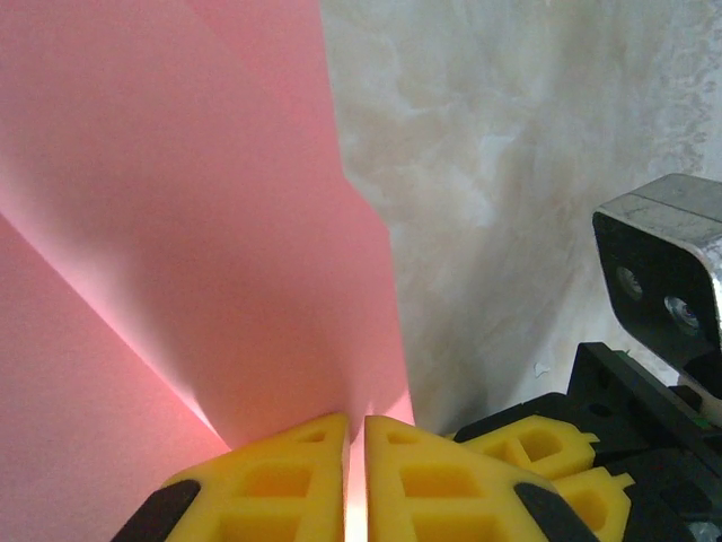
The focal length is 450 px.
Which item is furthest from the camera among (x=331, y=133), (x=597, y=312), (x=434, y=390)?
(x=597, y=312)

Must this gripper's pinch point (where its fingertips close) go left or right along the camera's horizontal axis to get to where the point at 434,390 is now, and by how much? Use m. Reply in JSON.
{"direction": "right", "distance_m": 0.025}

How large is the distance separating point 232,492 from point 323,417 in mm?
28

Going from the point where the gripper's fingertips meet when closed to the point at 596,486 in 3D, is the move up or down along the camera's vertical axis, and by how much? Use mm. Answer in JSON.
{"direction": "down", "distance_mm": 18}

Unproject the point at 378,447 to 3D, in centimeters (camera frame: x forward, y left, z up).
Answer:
(7.4, -0.4, -2.9)

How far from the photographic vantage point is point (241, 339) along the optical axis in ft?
0.27

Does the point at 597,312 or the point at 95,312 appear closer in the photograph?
the point at 95,312

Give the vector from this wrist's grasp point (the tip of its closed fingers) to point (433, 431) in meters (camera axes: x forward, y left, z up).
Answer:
(0.048, -0.025, -0.016)

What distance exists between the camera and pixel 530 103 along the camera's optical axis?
0.506 ft

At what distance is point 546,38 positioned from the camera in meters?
0.15

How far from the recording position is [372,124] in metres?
0.10

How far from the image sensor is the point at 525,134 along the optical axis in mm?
154

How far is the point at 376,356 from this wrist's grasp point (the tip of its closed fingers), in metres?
0.02

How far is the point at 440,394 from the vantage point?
0.14 m

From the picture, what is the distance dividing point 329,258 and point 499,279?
0.276 ft

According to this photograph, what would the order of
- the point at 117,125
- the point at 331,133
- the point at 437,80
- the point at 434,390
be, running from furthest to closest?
the point at 434,390
the point at 437,80
the point at 331,133
the point at 117,125

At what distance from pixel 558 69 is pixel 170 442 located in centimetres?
17.6

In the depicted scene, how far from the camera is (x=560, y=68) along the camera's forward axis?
16.5cm

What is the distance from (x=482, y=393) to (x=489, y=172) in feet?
0.26

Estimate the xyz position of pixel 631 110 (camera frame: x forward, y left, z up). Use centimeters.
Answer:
(22.9, -14.5, 8.6)

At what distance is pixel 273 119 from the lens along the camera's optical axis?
82 mm

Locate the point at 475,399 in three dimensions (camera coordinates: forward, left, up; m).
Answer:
(0.157, -0.043, -0.044)

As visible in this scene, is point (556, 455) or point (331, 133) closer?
point (331, 133)

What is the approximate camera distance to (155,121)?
2.71 inches

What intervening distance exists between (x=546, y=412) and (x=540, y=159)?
91 millimetres

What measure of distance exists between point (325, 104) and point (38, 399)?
0.07m

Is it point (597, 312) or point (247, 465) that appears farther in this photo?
point (597, 312)
